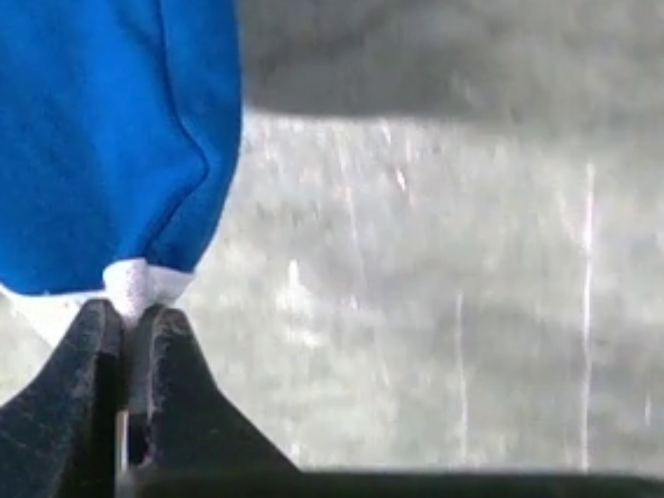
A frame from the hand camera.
Question: Are the camera and the spot at x=73, y=211 separated by more than 7.5 centimeters? Reply YES or NO.
Answer: YES

Question: Is the gap between the camera and the spot at x=632, y=169 smaller than 9 centimeters? Reply YES or NO.
Answer: NO

Question: farther from camera: the spot at x=197, y=8 or the spot at x=181, y=426?
Answer: The spot at x=197, y=8

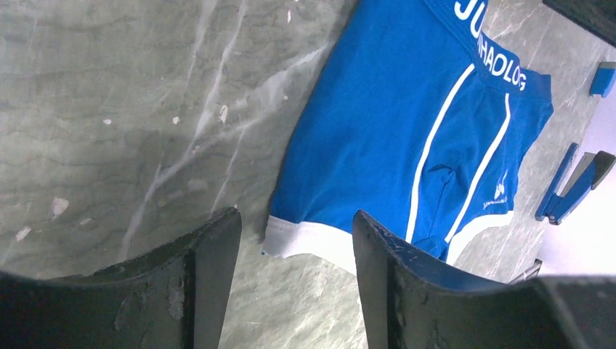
Question: Are the camera and the spot at x=249, y=236 separated by more than 10 centimeters? Reply YES or NO.
Answer: YES

Question: Is the gap between the camera and the spot at x=147, y=105 smaller than 28 centimeters? Reply YES or NO.
Answer: YES

Question: farther from camera: the spot at x=332, y=316 or the spot at x=524, y=52?
Answer: The spot at x=524, y=52

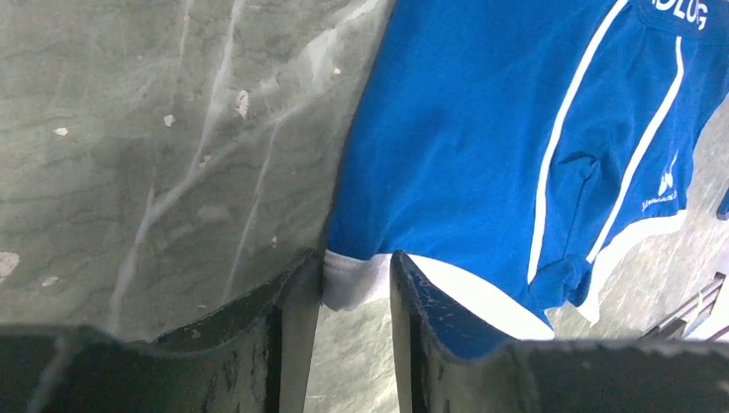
Question: Are the camera and the spot at x=321, y=292 separated by more than 6.9 centimeters? Reply YES or NO.
Answer: YES

Question: Is the gap between the camera and the spot at x=345, y=369 smaller than 28 centimeters? Reply YES or NO.
Answer: YES

Question: farther from camera: the spot at x=698, y=214 or the spot at x=466, y=6?
Answer: The spot at x=698, y=214

